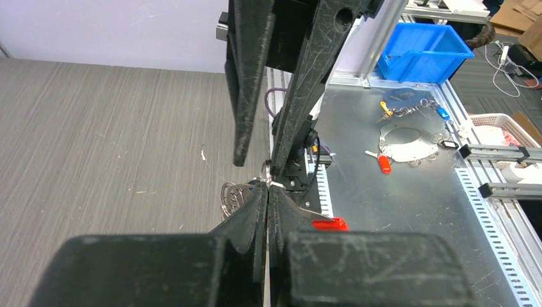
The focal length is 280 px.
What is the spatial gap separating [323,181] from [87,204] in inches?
19.02

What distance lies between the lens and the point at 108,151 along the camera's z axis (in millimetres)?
600

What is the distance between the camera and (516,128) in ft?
4.692

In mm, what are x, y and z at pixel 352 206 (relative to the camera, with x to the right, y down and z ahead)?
(176, 111, 593)

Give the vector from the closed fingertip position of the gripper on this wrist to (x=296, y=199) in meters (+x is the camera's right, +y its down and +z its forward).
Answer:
(0.056, 0.076, 0.436)

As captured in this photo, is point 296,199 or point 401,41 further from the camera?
point 401,41

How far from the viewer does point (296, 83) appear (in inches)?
5.08

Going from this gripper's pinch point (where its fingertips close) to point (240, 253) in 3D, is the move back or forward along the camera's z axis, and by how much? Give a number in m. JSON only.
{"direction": "back", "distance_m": 0.104}

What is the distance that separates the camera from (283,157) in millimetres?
139

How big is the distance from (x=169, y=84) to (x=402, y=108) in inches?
25.66

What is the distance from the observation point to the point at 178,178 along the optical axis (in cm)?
58.4

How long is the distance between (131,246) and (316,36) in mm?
117

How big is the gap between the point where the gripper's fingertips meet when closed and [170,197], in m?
0.460

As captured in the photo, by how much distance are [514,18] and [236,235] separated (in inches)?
170.56

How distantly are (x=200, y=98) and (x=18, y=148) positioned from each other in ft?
1.318

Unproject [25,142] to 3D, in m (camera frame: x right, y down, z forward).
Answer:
(-0.528, -0.028, 0.589)

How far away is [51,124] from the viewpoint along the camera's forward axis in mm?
621

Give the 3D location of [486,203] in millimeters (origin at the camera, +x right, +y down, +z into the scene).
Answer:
(502, 111, 637)

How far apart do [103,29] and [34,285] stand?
0.589 m

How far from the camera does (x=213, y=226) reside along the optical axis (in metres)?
0.536

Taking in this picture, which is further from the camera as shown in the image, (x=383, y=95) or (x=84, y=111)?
(x=383, y=95)

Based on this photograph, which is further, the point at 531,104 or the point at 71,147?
the point at 531,104

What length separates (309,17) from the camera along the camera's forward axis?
0.487 ft

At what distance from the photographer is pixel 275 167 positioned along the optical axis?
0.140 m

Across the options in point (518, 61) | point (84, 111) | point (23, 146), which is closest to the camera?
point (23, 146)

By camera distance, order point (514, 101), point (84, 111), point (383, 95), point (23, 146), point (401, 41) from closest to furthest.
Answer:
point (23, 146), point (84, 111), point (383, 95), point (401, 41), point (514, 101)

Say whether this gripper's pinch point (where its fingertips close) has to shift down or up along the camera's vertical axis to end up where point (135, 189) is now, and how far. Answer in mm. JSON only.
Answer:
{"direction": "down", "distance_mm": 52}
